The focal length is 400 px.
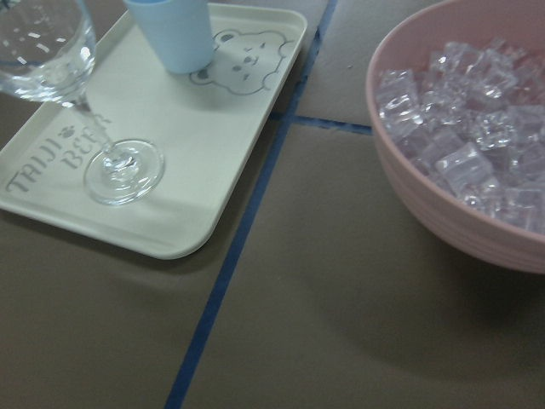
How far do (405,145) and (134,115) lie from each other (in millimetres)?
262

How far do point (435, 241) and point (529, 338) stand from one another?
3.12 inches

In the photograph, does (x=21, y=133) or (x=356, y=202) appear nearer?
(x=356, y=202)

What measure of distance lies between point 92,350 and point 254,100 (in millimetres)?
249

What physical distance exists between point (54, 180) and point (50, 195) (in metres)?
0.017

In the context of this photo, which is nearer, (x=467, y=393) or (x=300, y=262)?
(x=467, y=393)

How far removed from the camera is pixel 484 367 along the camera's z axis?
0.758 feet

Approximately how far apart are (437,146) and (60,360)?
0.277m

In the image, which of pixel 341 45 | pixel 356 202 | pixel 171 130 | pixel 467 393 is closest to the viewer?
pixel 467 393

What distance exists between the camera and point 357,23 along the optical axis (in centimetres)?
42.5

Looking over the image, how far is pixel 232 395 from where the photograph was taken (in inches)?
9.36

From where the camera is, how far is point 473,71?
0.883 ft

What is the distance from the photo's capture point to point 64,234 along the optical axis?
315 mm

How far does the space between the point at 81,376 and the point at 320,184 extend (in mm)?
214

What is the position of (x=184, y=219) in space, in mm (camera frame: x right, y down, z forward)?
(-69, 10, 309)

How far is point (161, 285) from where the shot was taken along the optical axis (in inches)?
11.12

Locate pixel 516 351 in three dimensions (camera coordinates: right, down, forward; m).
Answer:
(0.144, 0.086, 0.234)

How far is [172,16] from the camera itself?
35.4 centimetres

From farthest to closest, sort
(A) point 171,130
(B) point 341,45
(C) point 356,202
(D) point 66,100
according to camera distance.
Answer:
(B) point 341,45 → (A) point 171,130 → (C) point 356,202 → (D) point 66,100

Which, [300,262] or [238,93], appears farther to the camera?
[238,93]

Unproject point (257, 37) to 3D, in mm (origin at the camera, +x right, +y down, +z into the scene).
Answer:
(-17, -185, 432)

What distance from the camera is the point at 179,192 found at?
1.063 ft

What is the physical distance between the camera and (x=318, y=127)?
0.349m
